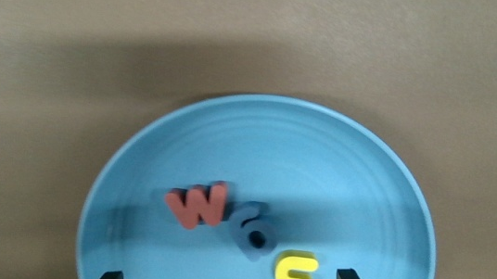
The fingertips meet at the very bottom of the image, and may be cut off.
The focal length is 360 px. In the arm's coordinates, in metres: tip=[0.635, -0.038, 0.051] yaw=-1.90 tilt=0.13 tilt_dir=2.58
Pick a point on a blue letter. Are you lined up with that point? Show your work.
Blue letter: at (255, 235)
Where the gripper would land: (237, 230)
Error right in the image ~ 0.010 m
Error up in the image ~ -0.005 m
Image right, in the arm's axes = (cos(yaw), sin(yaw)) = (cos(-1.90), sin(-1.90)) = (-0.323, -0.946)
Image up, in the arm's axes = (-sin(yaw), cos(yaw)) = (0.946, -0.323)
Move = error right * image right + error up * image up = 0.010 * (-0.323, -0.946) + (-0.005) * (0.946, -0.323) = (-0.008, -0.008) m
Goal = tip + move = (0.635, -0.038) + (-0.008, -0.008) = (0.627, -0.046) m
Length of the move = sqrt((-0.008)**2 + (-0.008)**2) = 0.011 m
Lined up (within 0.02 m)? 0.011 < 0.02, so yes
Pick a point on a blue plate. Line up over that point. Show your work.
Blue plate: at (347, 180)
Where the gripper would land: (237, 230)
Error right in the image ~ 0.062 m
Error up in the image ~ 0.028 m
Image right, in the arm's axes = (cos(yaw), sin(yaw)) = (cos(-1.90), sin(-1.90)) = (-0.323, -0.946)
Image up, in the arm's axes = (-sin(yaw), cos(yaw)) = (0.946, -0.323)
Move = error right * image right + error up * image up = 0.062 * (-0.323, -0.946) + 0.028 * (0.946, -0.323) = (0.006, -0.068) m
Goal = tip + move = (0.635, -0.038) + (0.006, -0.068) = (0.641, -0.106) m
Length of the move = sqrt(0.006**2 + (-0.068)**2) = 0.068 m
Lined up to begin with (within 0.02 m)? 0.068 >= 0.02, so no
